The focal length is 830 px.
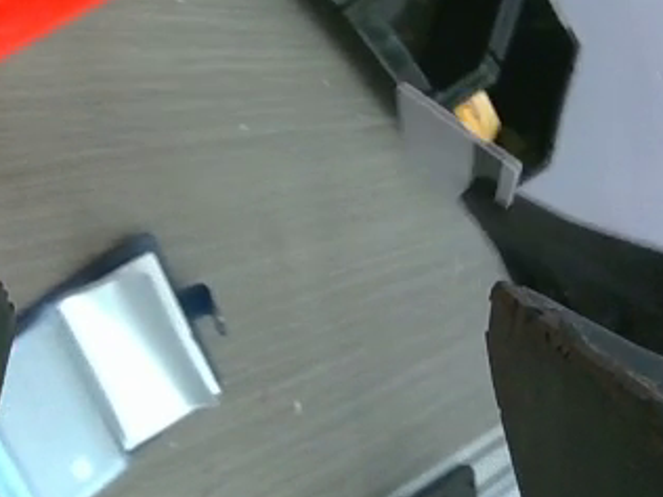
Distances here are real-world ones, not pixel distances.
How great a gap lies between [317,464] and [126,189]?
0.24 meters

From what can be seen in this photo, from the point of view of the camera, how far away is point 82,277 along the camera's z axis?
437mm

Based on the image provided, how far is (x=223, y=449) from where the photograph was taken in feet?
1.69

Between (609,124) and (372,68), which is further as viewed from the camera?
(609,124)

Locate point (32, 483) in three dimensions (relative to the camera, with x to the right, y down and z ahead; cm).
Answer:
(-14.7, 11.6, 40.2)

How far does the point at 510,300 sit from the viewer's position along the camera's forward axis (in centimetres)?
13.8

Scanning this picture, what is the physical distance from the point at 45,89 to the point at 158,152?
0.265 ft

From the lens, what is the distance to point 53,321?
412 millimetres

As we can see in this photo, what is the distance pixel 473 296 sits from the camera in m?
0.75

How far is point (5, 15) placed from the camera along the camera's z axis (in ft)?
0.53

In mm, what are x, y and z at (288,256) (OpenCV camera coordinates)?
(-30, 5, 563)

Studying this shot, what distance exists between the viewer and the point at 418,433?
67.9 cm

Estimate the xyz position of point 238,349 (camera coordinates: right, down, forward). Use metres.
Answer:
(-0.060, 0.063, 0.526)

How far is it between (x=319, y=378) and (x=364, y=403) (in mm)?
55

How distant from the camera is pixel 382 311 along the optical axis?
64.6 centimetres

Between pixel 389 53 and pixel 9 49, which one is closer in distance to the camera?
pixel 9 49

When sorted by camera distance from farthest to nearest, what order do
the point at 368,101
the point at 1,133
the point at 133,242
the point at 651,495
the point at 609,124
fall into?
1. the point at 609,124
2. the point at 368,101
3. the point at 133,242
4. the point at 1,133
5. the point at 651,495

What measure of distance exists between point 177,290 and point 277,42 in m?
0.19

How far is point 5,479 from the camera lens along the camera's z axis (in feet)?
1.28

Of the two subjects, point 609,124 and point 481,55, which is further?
point 609,124

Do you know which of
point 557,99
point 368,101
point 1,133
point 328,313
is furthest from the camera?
point 557,99

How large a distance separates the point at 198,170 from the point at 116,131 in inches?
2.50

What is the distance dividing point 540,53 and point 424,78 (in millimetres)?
192
